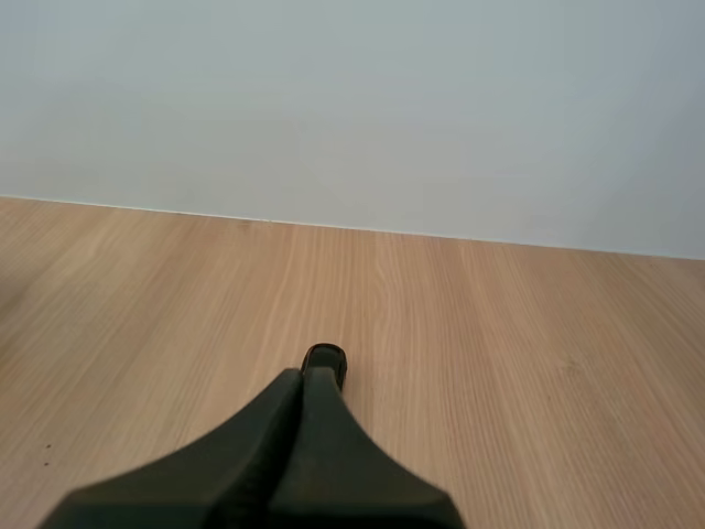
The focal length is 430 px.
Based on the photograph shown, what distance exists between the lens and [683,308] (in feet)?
1.219

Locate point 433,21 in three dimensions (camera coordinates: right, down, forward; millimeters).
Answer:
(59, -188, 322)

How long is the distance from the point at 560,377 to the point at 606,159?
21.2 centimetres

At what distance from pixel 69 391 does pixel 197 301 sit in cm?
10.2

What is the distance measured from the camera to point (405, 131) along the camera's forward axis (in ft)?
1.225

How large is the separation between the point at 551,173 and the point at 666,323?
16.0 centimetres

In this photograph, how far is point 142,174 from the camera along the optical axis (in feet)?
1.344

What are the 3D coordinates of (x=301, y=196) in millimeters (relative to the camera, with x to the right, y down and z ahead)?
(-52, -70, 416)

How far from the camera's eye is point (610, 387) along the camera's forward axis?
0.953ft

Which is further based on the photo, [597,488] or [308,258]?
[308,258]

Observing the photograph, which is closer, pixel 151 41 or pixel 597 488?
pixel 597 488

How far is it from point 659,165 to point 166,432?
0.448m

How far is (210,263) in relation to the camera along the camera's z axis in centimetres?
36.8

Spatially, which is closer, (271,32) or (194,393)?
(194,393)

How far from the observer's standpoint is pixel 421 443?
9.63 inches

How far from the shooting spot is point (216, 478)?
5.6 centimetres

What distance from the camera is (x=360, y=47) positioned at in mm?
335

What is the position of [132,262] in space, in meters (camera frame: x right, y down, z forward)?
(-0.189, -0.005, 0.361)

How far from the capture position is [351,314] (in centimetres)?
33.0

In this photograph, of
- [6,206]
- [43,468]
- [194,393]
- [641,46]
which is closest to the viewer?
[43,468]

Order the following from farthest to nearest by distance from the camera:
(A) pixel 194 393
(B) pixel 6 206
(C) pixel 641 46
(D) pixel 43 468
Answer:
(B) pixel 6 206, (C) pixel 641 46, (A) pixel 194 393, (D) pixel 43 468

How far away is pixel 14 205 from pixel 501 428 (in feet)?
1.592
